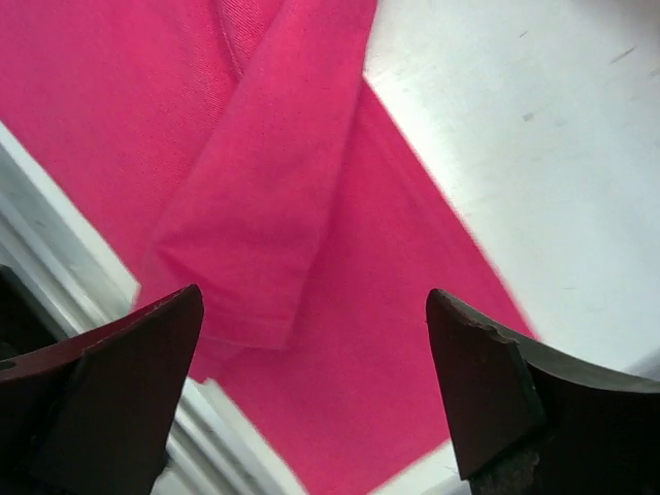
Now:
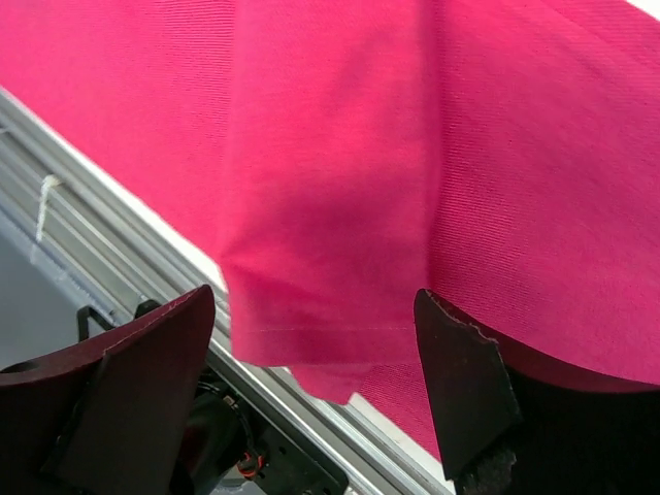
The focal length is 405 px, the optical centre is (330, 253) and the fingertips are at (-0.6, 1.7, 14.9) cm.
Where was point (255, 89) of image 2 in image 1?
[237, 141]
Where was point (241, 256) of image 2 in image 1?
[173, 248]
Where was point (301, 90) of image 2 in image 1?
[268, 156]
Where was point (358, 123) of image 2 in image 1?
[293, 187]
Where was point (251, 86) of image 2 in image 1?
[234, 138]
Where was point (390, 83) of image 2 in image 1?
[319, 171]
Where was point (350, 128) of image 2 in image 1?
[287, 188]
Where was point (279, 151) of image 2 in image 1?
[239, 188]
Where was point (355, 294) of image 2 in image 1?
[251, 297]
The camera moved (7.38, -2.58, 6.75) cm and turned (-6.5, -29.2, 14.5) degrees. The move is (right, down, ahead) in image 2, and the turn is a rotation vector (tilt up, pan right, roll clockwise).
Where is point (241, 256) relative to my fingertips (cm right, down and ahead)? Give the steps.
Match in image 1: (173, 248)
Lens distortion: small
Without the rotation = (173, 248) rotated by (6.5, 29.2, -14.5) degrees = (383, 215)
Parallax in x = 383 - 241 = 142 px
Pixels from centre = 383 - 330 = 53 px
Depth = (focal length * move right - pixels from centre * move ahead) / parallax = (405 * 7.38 - 53 * 6.75) / 142 = (2988.9 - 357.75) / 142 = 2631.15 / 142 = 18.5 cm
Right of the camera = (x - centre x) * depth / focal length = (241 - 330) * 18.5 / 405 = -4.1 cm
Down from the camera = (y - centre y) * depth / focal length = (256 - 253) * 18.5 / 405 = 0.1 cm
From the fingertips = (right, down, depth) - fingertips = (-4.1, 0.1, 18.5) - (-0.6, 1.7, 14.9) = (-3.5, -1.6, 3.6) cm
Would closing now pinch that exact spot? no
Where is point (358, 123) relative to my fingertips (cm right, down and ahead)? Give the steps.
Match in image 1: (293, 187)
Lens distortion: small
Without the rotation = (293, 187) rotated by (6.5, 29.2, -14.5) degrees = (485, 115)
Parallax in x = 485 - 358 = 127 px
Pixels from centre = 485 - 330 = 155 px
Depth = (focal length * move right - pixels from centre * move ahead) / parallax = (405 * 7.38 - 155 * 6.75) / 127 = (2988.9 - 1046.25) / 127 = 1942.65 / 127 = 15.3 cm
Right of the camera = (x - centre x) * depth / focal length = (358 - 330) * 15.3 / 405 = 1.1 cm
Down from the camera = (y - centre y) * depth / focal length = (123 - 253) * 15.3 / 405 = -4.9 cm
From the fingertips = (right, down, depth) - fingertips = (1.1, -4.9, 15.3) - (-0.6, 1.7, 14.9) = (1.7, -6.6, 0.4) cm
Would closing now pinch that exact spot? no
